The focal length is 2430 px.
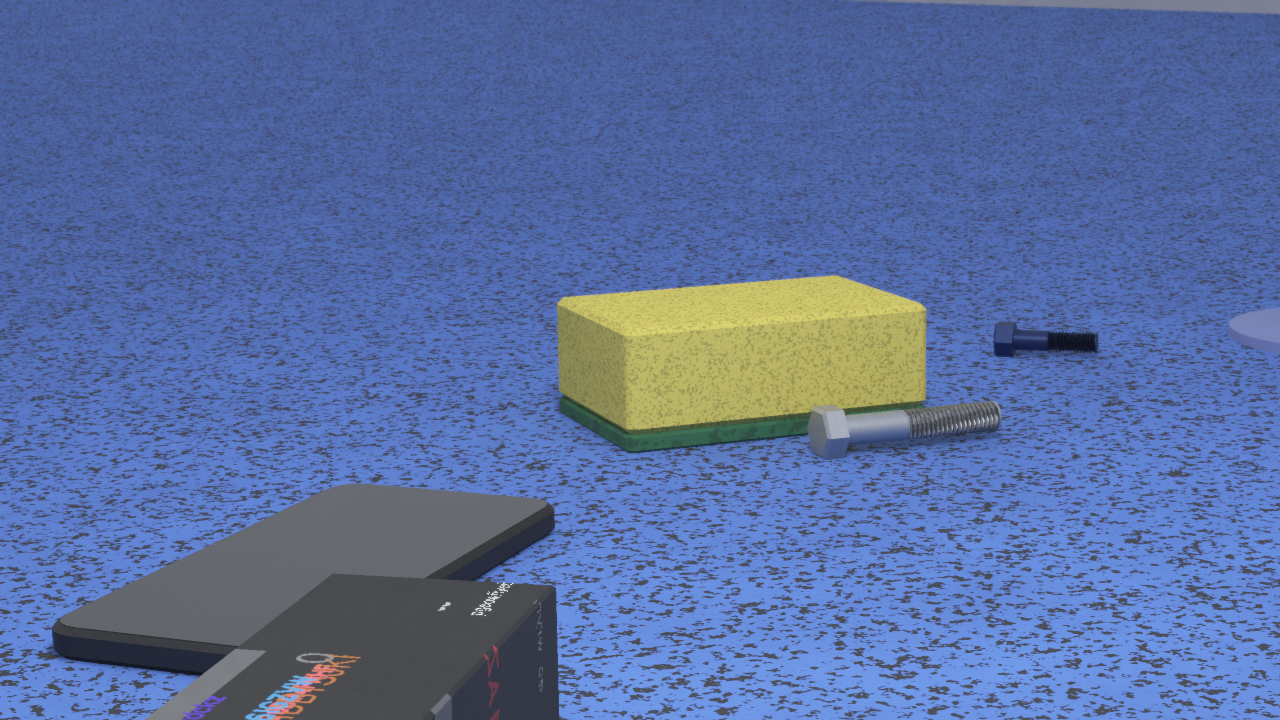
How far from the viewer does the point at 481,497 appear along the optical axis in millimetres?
694

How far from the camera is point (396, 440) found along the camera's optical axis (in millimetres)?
804

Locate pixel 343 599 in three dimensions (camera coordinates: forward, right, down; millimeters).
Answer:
(498, -61, 49)

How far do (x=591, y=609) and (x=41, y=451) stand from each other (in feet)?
0.860

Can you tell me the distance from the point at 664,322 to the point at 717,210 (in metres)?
0.571

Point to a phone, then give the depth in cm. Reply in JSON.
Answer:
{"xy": [289, 563], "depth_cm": 63.0}

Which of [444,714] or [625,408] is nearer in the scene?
[444,714]

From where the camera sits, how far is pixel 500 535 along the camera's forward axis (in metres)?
0.655

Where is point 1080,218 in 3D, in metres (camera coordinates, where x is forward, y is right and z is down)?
(1.293, 0.235, -0.075)

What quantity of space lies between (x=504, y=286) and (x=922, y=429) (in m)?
0.368

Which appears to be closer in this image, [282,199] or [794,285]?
[794,285]

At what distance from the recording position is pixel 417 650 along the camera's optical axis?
0.464m

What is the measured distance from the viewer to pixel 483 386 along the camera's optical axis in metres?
0.888

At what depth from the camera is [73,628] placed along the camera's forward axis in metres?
0.579

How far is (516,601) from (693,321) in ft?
0.980

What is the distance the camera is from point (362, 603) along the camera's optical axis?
49.5 centimetres

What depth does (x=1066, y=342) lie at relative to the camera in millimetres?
918

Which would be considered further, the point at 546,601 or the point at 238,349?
the point at 238,349
